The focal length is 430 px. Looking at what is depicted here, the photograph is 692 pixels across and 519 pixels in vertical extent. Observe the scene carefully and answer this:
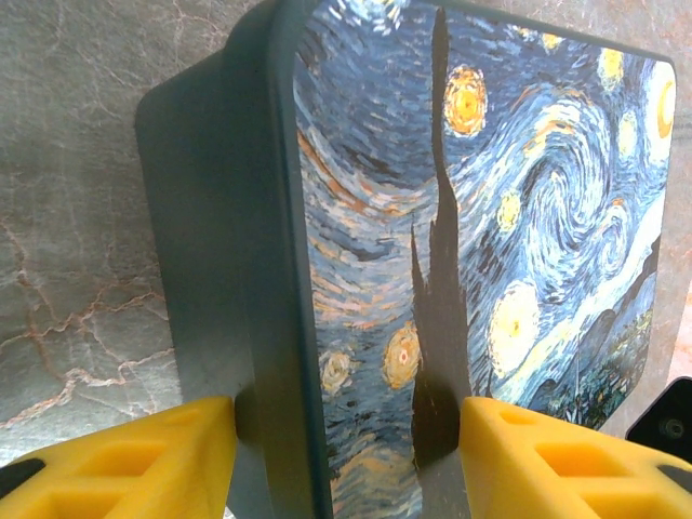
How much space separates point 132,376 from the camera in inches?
4.67

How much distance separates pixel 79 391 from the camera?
110 mm

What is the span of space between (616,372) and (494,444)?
0.373 ft

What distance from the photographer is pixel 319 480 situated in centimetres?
6.7

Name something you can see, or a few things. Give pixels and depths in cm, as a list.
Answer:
- tin (487, 216): 8.5 cm

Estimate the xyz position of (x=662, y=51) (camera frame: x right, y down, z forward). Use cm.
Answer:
(27.5, -17.9, 36.1)

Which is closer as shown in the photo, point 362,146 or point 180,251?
point 362,146

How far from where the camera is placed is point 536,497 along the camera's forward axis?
5.8 cm

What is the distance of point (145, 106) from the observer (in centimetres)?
9.9

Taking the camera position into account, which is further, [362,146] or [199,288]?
[199,288]

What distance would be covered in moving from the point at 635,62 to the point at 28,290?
0.578 feet

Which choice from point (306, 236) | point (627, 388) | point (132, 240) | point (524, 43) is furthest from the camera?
point (627, 388)

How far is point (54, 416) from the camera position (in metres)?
0.11

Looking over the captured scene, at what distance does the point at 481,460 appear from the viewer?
0.08 metres

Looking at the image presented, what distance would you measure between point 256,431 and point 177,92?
6.7 cm

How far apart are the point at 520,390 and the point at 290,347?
7.3 cm

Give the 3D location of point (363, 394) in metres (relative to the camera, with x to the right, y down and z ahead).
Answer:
(0.004, 0.022, 0.070)

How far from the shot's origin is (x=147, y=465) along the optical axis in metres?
0.07
